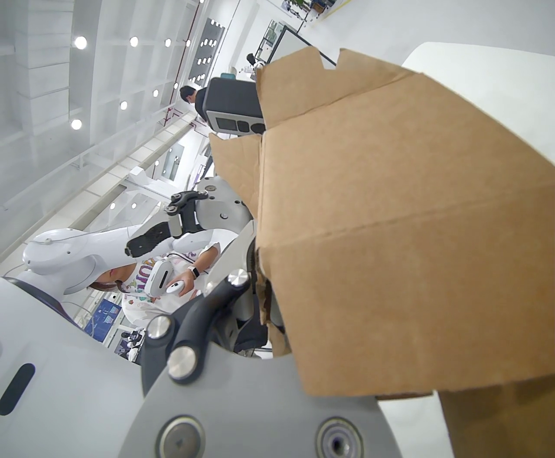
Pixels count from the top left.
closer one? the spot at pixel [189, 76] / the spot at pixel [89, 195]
The spot at pixel [89, 195]
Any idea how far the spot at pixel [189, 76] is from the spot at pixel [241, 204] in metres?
8.15 m
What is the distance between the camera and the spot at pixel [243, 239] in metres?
0.11 m
